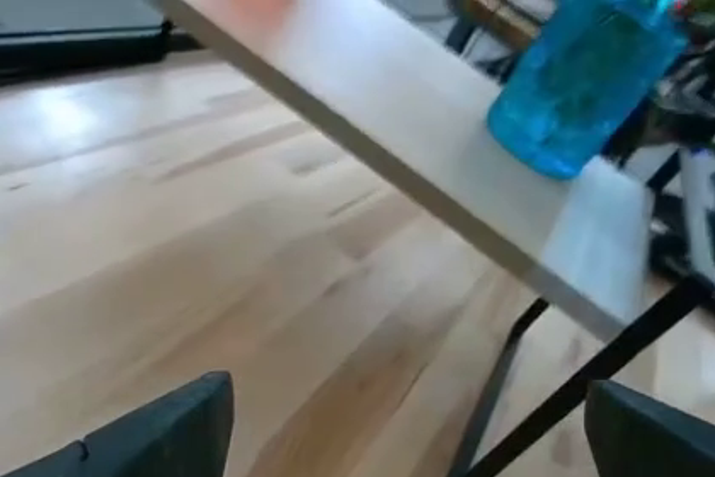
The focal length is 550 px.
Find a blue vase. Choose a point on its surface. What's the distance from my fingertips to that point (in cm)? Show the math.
Where the fingertips would meet: at (419, 405), depth ≈ 11.0 cm
Blue vase: at (605, 50), depth ≈ 26.3 cm
Ahead = object depth − fingertip depth = 26.3 − 11.0 = 15.3 cm
Right of the fingertips ≈ 10.4 cm
Down from the fingertips ≈ -14.4 cm
Distance = √(ahead² + right² + down²) = √(15.3² + 10.4² + (-14.4)²) = 23.4 cm
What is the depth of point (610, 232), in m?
0.28
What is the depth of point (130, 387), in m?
0.26
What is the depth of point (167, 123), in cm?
41.7
